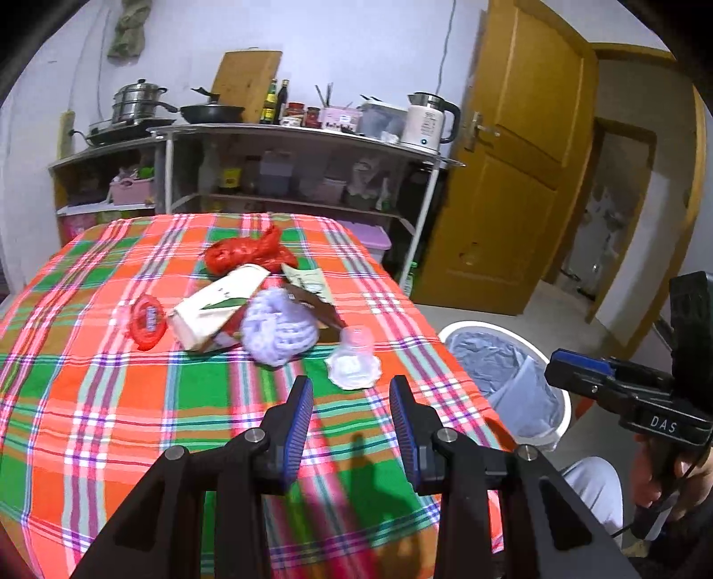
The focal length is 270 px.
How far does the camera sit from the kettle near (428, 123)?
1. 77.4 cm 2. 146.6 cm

1.

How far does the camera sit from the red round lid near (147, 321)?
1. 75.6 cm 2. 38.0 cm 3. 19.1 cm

3.

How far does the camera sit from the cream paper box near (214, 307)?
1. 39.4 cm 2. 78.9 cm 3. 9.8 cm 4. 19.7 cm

4.

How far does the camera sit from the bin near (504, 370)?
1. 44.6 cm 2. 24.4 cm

1.

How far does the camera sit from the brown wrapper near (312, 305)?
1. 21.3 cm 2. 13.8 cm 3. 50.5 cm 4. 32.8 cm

1.

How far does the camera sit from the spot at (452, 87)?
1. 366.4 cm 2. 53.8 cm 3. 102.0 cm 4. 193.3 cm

3.

